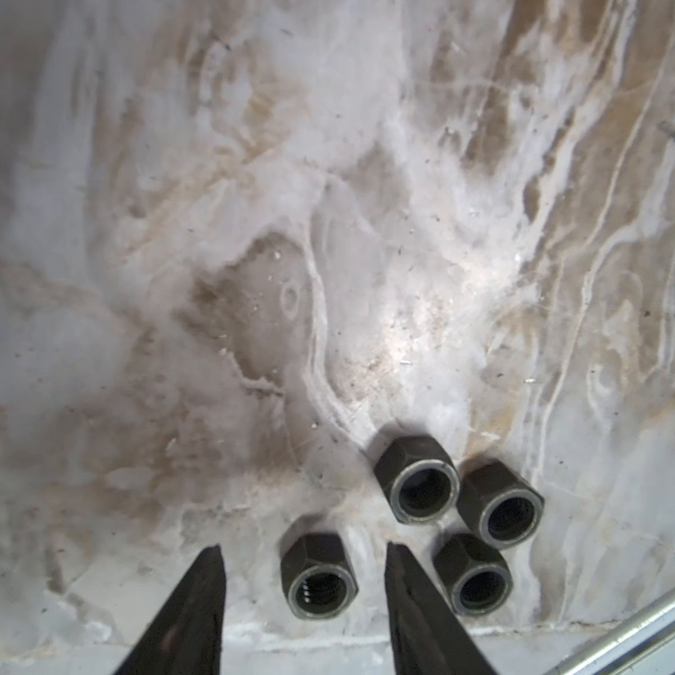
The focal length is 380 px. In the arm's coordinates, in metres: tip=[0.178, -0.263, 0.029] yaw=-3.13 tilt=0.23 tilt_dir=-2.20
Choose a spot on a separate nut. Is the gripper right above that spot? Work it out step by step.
Separate nut: pixel (471, 566)
Spot straight below the gripper: (294, 512)
Error right in the picture ≈ 0.053 m
Error up in the picture ≈ -0.016 m
Picture right, in the arm's axes = (cos(yaw), sin(yaw)) = (cos(-3.13), sin(-3.13)) = (-1.000, -0.012)
Picture up, in the arm's axes = (-sin(yaw), cos(yaw)) = (0.012, -1.000)
Move = error right × picture right + error up × picture up = 0.053 × (-1.000, -0.012) + (-0.016) × (0.012, -1.000) = (-0.053, 0.015) m
Goal = tip + move = (0.178, -0.263) + (-0.053, 0.015) = (0.125, -0.248) m
Length of the move = √((-0.053)² + 0.015²) = 0.055 m
Lined up (within 0.02 m)? 0.055 ≥ 0.02, so no
